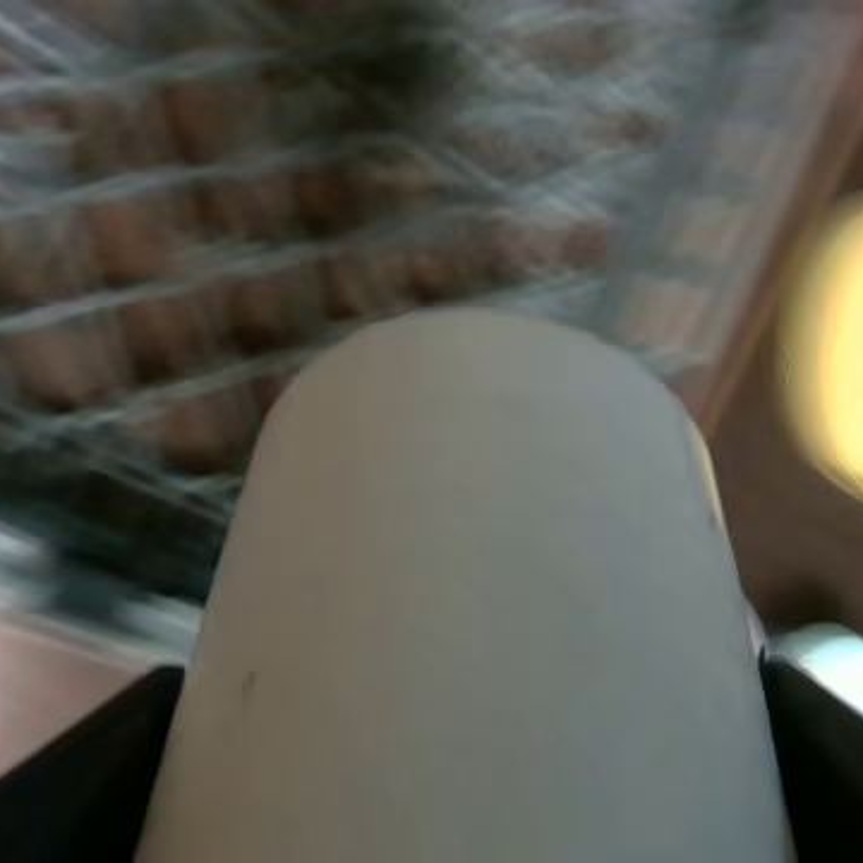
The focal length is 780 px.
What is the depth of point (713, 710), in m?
0.073
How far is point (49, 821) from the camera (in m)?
0.062
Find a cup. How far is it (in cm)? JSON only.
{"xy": [478, 576], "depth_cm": 7.2}
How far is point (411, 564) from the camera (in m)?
0.074
